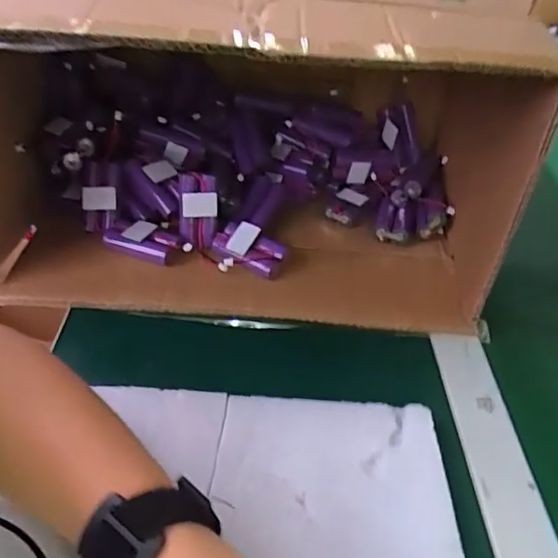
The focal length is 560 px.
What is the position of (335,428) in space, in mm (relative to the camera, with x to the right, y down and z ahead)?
(37, 100, 369)

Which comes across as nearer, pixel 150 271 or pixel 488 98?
pixel 150 271

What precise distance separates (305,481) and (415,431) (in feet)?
0.289

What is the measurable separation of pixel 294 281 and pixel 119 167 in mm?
190

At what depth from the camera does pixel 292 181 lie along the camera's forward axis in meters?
0.565

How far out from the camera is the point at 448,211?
555mm

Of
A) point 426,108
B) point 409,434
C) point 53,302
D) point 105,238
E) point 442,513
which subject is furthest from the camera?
point 426,108

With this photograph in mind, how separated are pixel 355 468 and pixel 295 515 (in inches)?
1.99

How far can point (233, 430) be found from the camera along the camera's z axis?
14.07 inches

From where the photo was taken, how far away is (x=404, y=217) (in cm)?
58.5

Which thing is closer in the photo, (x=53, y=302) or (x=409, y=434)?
(x=409, y=434)

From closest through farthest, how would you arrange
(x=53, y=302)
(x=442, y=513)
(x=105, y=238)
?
(x=442, y=513) → (x=53, y=302) → (x=105, y=238)

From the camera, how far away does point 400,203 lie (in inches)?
23.06

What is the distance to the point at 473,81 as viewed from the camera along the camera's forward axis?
0.539m

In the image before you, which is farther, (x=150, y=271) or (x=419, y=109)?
(x=419, y=109)

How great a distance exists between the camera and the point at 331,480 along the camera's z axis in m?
0.339

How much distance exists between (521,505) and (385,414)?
0.100 metres

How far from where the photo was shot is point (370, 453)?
1.168 ft

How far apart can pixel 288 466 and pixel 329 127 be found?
1.216 feet

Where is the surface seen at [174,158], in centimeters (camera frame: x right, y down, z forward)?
(-10.3, -11.8, 55.3)

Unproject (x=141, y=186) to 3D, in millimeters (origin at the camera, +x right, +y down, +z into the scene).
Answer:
(-125, -84, 510)

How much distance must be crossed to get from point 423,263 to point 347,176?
0.135m

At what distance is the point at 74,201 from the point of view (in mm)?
543
